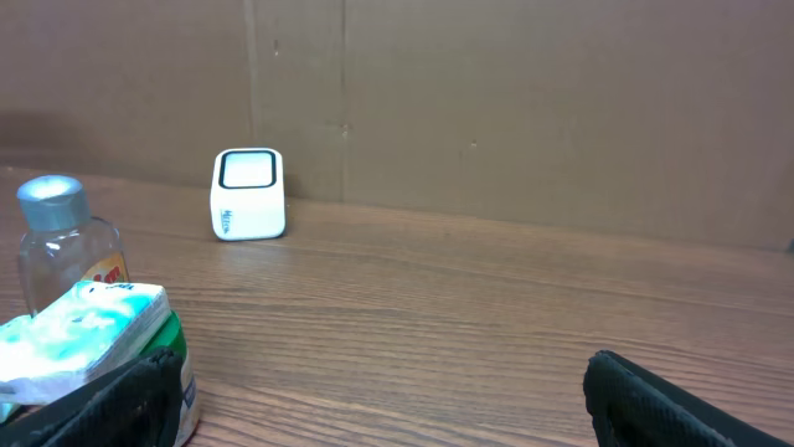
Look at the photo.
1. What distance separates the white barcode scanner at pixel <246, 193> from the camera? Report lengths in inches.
20.0 inches.
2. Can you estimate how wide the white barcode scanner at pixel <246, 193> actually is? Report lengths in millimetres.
87 millimetres.
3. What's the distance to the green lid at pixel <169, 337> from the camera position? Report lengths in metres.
0.243 metres.
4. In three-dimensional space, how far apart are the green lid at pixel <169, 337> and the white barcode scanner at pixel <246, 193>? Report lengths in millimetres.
290 millimetres.
